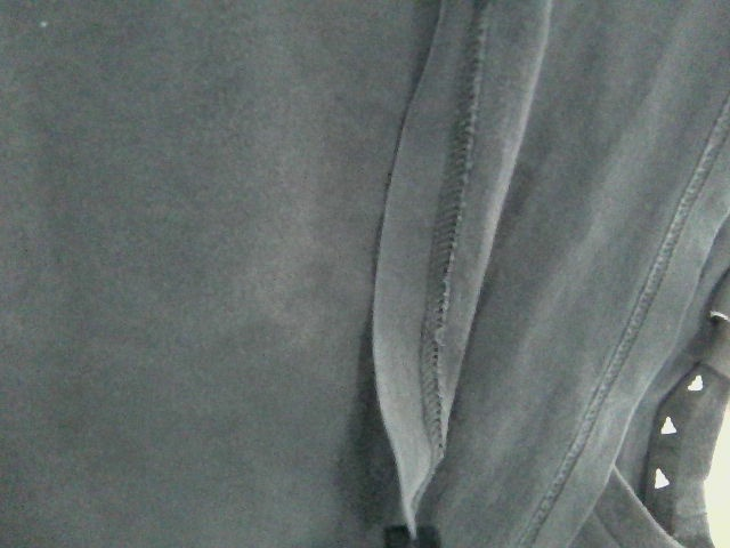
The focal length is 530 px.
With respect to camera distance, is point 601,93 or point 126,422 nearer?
point 126,422

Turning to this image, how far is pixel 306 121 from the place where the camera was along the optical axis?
15.4 cm

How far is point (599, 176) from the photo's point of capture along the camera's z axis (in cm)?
17.5

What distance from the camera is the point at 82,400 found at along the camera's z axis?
0.483 ft

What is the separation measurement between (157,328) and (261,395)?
0.036 metres

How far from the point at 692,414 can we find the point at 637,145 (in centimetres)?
10.2

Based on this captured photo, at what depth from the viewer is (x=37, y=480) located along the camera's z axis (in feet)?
0.478

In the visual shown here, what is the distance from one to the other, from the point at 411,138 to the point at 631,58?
0.081 m

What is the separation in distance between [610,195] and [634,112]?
0.029 m

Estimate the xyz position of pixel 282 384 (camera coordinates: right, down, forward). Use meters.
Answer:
(-0.025, 0.033, 0.158)

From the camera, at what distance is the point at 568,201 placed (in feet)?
0.573

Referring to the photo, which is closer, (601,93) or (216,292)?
(216,292)

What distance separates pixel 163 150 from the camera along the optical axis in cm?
14.6

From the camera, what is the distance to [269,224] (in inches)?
6.04

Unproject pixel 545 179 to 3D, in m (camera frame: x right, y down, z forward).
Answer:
(0.059, -0.031, 0.174)

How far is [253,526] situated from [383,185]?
111 mm

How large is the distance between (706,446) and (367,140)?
16.8cm

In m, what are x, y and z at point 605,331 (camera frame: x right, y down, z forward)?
(0.082, 0.020, 0.181)

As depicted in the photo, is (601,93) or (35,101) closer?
(35,101)

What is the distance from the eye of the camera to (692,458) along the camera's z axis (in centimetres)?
19.6

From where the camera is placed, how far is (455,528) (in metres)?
0.179
